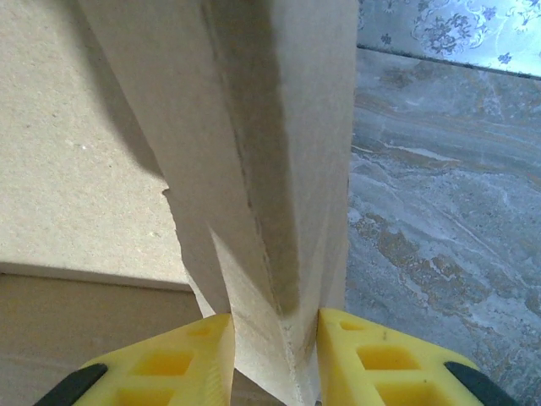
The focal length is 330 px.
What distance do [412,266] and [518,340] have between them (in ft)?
0.31

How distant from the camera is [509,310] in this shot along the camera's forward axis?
0.869ft

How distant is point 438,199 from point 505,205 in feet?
0.18

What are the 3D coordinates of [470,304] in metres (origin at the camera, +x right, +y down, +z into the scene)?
(0.165, 0.084, 0.272)

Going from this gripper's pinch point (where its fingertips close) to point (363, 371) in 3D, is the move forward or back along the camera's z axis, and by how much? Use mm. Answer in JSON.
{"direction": "back", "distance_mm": 32}

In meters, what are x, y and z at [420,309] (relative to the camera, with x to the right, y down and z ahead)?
(0.126, 0.090, 0.278)

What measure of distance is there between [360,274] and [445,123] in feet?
0.57

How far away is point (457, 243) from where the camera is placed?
0.950 ft

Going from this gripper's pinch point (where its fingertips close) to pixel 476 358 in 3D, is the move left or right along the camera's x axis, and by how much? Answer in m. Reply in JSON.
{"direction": "right", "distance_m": 0.161}

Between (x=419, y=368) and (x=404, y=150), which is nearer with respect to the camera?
(x=419, y=368)

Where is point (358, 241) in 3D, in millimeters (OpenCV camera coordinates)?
(81, 35, 308)

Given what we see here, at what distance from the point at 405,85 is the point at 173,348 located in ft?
1.18

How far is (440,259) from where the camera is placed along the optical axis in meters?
0.29

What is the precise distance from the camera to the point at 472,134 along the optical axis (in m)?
0.32

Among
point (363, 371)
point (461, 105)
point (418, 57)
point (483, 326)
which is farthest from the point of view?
point (418, 57)

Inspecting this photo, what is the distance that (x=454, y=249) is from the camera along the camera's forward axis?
0.947 feet

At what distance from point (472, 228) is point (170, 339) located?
29.5 centimetres

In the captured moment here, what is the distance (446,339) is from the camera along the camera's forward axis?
0.27 m

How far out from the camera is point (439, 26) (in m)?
0.32

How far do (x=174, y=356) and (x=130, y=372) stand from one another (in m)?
0.01

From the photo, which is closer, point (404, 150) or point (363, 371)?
point (363, 371)

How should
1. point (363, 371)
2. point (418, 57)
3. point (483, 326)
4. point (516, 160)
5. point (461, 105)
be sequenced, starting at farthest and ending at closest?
1. point (418, 57)
2. point (461, 105)
3. point (516, 160)
4. point (483, 326)
5. point (363, 371)

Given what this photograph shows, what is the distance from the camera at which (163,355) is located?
0.07 meters

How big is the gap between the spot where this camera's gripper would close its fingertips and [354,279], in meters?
0.22

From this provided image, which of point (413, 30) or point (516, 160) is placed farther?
point (413, 30)

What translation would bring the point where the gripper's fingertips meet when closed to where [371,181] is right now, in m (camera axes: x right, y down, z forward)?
(0.097, -0.057, 0.230)

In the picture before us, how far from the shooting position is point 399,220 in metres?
0.31
